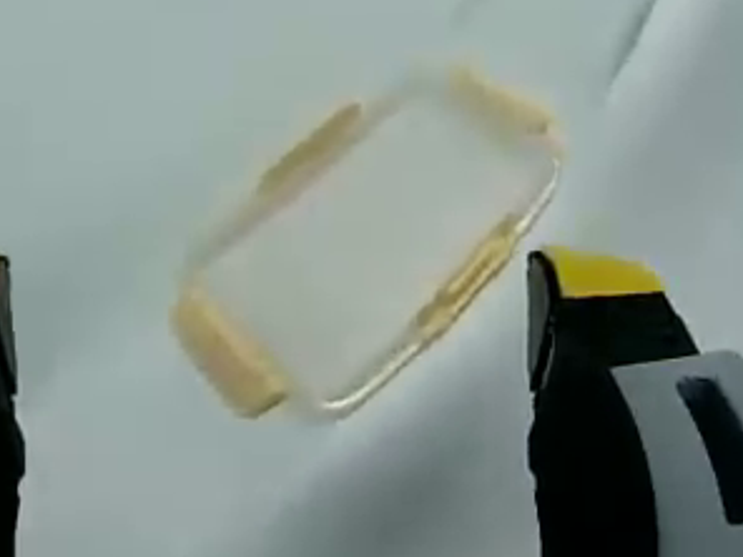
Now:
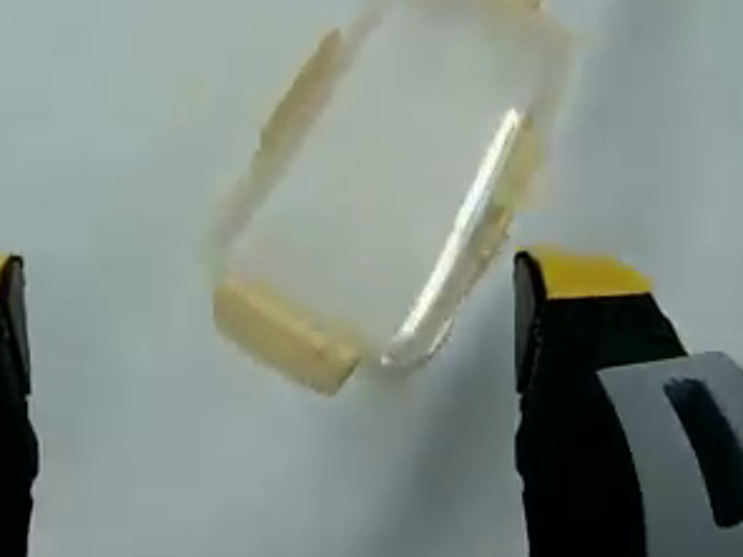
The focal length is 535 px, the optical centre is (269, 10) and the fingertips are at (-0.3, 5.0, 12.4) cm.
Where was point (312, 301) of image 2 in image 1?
[265, 333]
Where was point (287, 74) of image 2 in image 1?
[304, 131]
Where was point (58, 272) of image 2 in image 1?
[47, 252]
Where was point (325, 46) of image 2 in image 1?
[342, 115]
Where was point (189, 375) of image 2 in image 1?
[136, 366]
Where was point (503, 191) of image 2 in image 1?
[460, 283]
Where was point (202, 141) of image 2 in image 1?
[211, 169]
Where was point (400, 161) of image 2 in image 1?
[380, 233]
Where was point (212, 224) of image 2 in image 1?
[195, 244]
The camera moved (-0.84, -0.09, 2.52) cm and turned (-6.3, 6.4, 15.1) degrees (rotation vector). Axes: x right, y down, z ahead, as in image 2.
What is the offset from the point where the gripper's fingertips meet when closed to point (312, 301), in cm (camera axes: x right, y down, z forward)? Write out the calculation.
In image 1: (265, 333)
Lens distortion: too large to triangulate
Depth by eye: about 19.1 cm
Right of the camera: about 1.7 cm
Down from the camera: about 11.7 cm
Offset = (right, down, depth) - fingertips = (1.7, 11.7, 19.1) - (-0.3, 5.0, 12.4) = (2.0, 6.7, 6.7) cm
Between the fingers? no
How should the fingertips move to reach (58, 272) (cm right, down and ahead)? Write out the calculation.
In image 1: (47, 252)
Lens distortion: too large to triangulate
Depth by eye: about 22.5 cm
Right of the camera: about -10.3 cm
Down from the camera: about 12.9 cm
Offset = (right, down, depth) - fingertips = (-10.3, 12.9, 22.5) - (-0.3, 5.0, 12.4) = (-10.0, 7.9, 10.1) cm
Between the fingers? no
